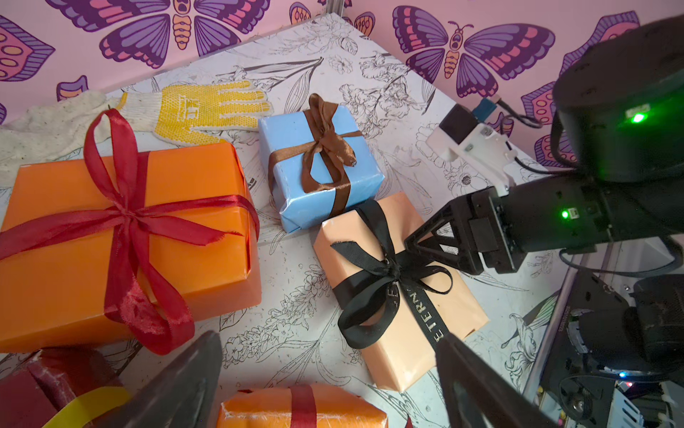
In camera coordinates, pixel (394,135) has a depth of 45.9cm.
Relative to the camera, the full red bow near (126,218) sits at a depth of 19.0cm.
The camera's distance to the peach box near (462,308) is greater than its distance to pixel (192,306) by 5.3cm.
